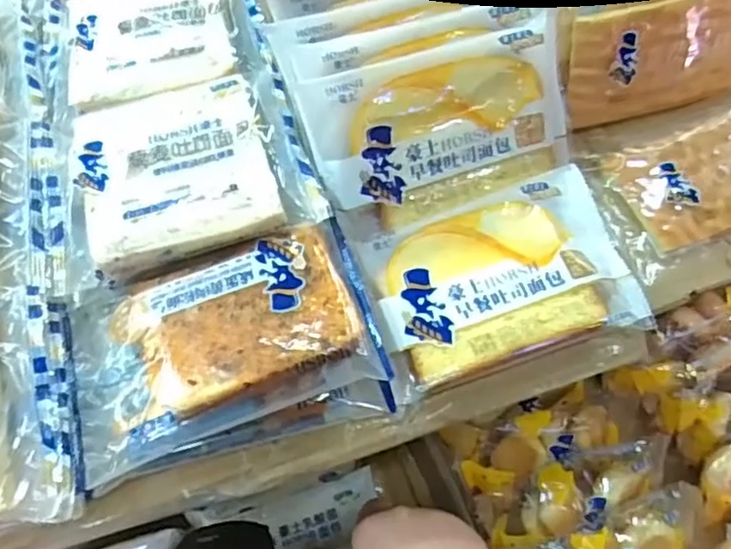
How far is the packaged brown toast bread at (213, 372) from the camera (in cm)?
32.0
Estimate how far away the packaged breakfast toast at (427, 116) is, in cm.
36.3
